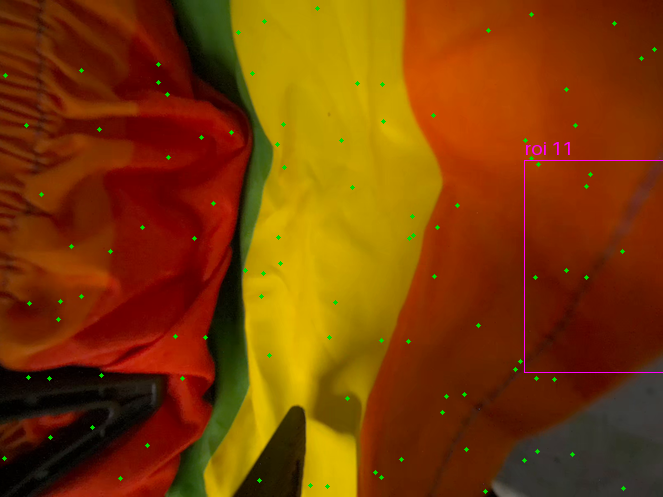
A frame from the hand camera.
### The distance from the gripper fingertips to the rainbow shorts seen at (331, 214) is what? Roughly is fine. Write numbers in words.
Six centimetres

